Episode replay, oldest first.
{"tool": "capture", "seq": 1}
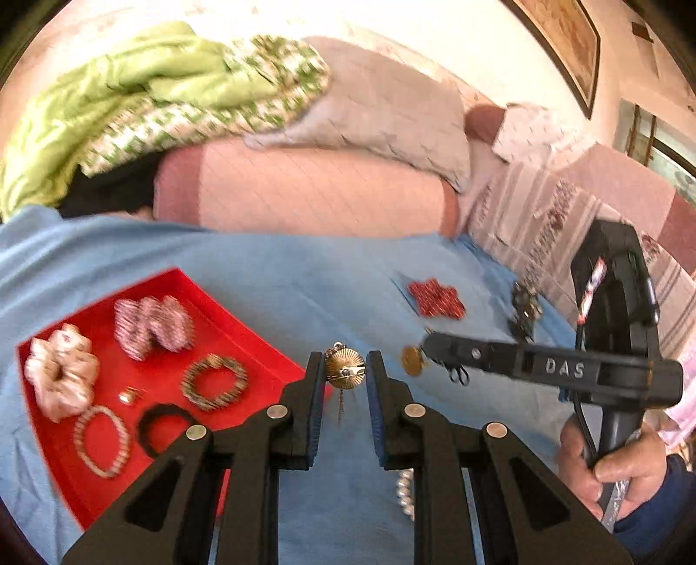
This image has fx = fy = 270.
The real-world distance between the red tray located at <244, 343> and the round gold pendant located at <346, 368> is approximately 16.8 centimeters.
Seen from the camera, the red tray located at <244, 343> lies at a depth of 25.4 centimeters.
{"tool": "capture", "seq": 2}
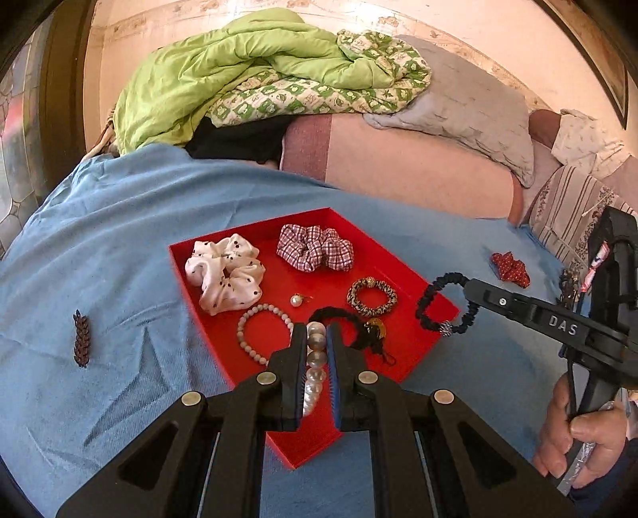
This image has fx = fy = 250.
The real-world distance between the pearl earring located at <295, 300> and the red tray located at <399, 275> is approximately 13.8 centimeters.
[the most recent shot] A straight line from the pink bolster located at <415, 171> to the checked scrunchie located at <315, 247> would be 42.6 centimeters long.
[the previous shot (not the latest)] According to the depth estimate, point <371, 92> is 51.3 centimeters from the camera.
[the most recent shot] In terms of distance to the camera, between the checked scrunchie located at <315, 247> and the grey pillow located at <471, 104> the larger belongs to the grey pillow.
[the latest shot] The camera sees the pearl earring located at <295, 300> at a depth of 24.3 centimeters.
